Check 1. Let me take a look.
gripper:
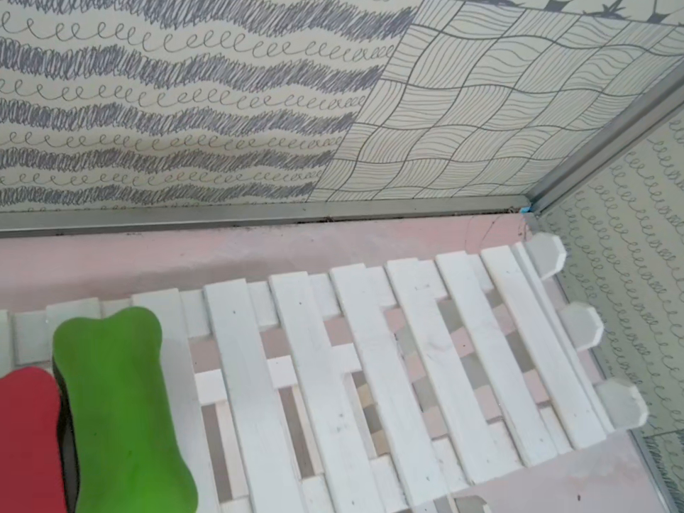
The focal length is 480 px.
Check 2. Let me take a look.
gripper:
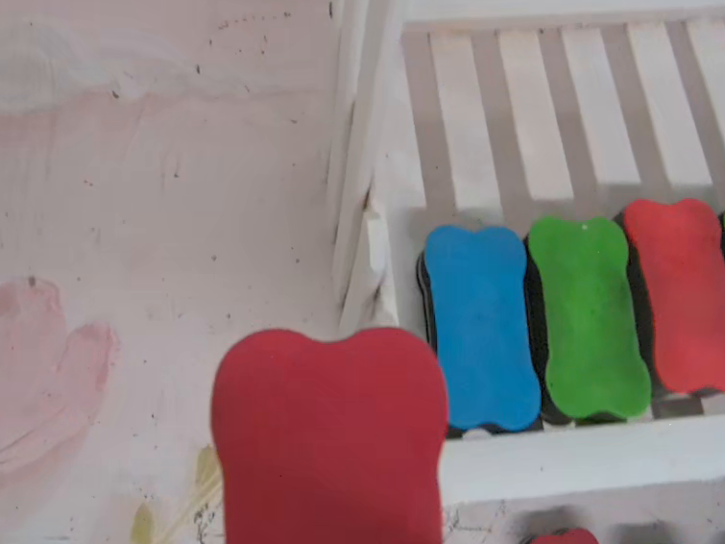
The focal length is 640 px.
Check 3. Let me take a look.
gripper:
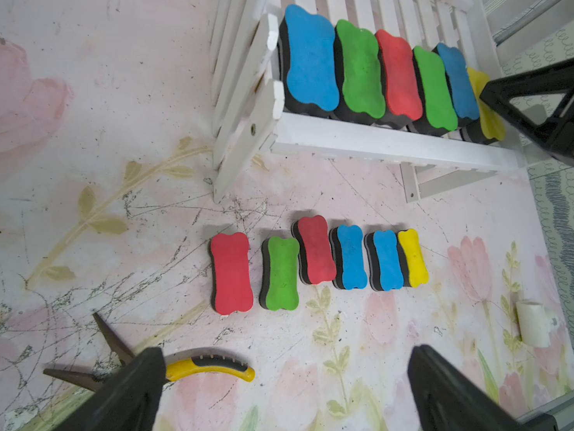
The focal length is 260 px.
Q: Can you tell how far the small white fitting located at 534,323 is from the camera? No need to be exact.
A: approximately 42cm
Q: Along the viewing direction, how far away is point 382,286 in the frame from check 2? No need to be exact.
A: approximately 24cm
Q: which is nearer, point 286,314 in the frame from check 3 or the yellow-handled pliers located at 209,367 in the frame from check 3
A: the yellow-handled pliers located at 209,367 in the frame from check 3
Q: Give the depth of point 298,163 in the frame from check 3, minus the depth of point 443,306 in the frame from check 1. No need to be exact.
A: 7cm
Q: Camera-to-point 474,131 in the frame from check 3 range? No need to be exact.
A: approximately 24cm
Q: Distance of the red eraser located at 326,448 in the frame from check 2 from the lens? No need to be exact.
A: approximately 10cm
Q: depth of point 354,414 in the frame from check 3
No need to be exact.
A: approximately 29cm
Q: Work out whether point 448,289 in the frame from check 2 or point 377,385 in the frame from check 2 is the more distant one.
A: point 448,289 in the frame from check 2
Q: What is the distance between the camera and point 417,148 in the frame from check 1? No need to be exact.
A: approximately 61cm
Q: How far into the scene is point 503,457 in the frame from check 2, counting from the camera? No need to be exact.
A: approximately 23cm
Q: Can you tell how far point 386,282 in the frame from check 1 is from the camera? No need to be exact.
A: approximately 24cm
